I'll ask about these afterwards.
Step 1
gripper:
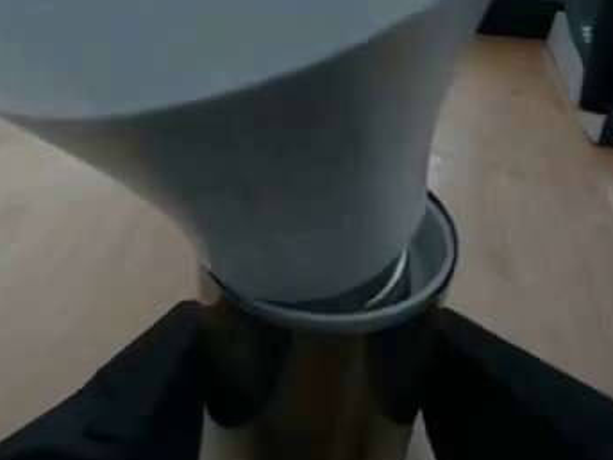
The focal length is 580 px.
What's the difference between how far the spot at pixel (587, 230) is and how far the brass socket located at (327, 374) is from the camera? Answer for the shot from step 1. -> 14.2cm
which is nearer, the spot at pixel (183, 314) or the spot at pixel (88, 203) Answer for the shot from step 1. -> The spot at pixel (183, 314)
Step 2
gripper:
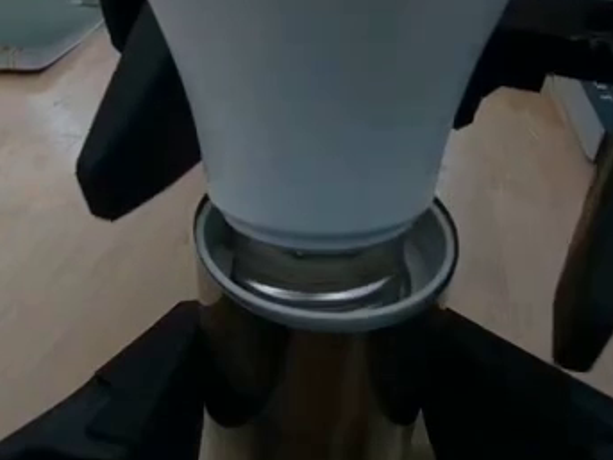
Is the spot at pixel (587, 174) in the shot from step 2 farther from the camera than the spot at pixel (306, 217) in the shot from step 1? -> Yes
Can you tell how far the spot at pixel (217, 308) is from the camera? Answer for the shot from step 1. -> 8.0cm
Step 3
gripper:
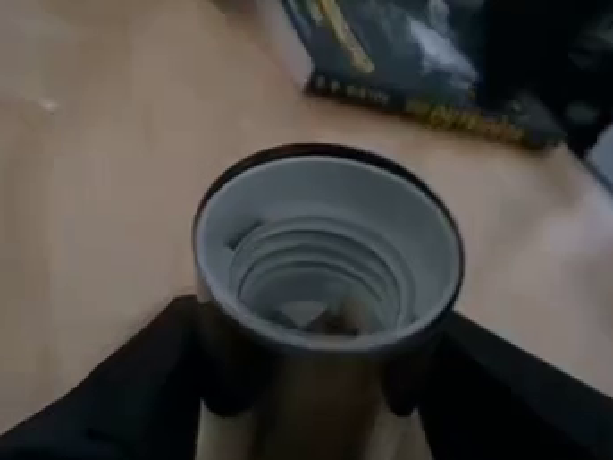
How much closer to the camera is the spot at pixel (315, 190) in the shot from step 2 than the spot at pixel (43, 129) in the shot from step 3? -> 12.2cm
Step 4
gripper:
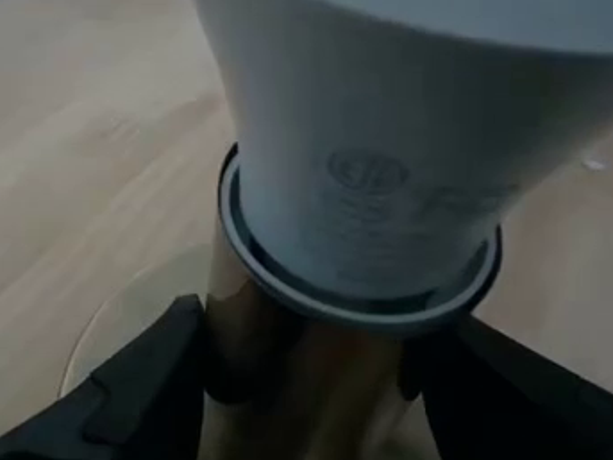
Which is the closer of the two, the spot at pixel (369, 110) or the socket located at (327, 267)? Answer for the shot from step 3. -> The socket located at (327, 267)
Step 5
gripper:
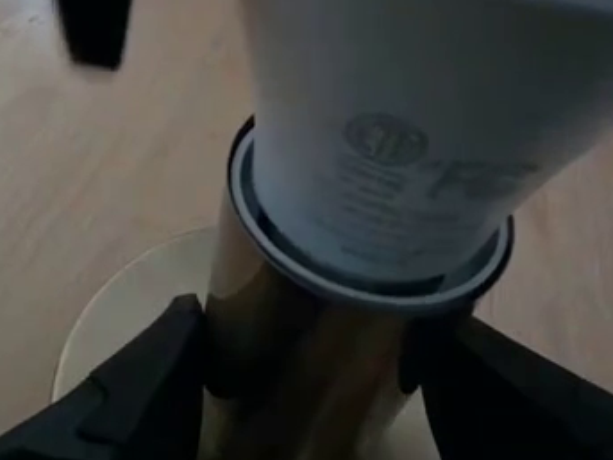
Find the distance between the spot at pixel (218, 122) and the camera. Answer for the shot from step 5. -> 19.8cm
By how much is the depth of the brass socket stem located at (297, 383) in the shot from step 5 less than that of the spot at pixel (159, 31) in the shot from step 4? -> 12.8cm
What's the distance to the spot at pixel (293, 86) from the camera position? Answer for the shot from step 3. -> 28.0cm
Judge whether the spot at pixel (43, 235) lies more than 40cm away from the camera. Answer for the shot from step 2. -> No
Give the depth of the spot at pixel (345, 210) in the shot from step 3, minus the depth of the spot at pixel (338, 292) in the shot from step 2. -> 2.1cm
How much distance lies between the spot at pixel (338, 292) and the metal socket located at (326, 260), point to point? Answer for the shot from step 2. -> 0.5cm
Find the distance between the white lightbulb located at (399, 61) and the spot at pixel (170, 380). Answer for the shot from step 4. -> 4.9cm
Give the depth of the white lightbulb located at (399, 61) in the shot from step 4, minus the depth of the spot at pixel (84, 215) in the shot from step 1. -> -16.9cm
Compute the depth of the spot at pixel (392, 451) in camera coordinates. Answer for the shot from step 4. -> 12.4cm
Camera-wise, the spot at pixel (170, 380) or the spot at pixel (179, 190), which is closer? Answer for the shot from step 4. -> The spot at pixel (170, 380)
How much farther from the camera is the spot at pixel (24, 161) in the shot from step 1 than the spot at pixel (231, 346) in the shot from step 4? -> 15.4cm
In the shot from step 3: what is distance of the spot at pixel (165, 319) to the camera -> 9.3cm
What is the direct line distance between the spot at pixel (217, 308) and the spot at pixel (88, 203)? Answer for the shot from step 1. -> 16.1cm
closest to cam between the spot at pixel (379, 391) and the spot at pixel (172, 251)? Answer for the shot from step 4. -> The spot at pixel (379, 391)
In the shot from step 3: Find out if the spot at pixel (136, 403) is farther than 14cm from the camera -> No
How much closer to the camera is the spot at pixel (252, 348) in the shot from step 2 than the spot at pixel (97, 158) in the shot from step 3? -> 11.1cm
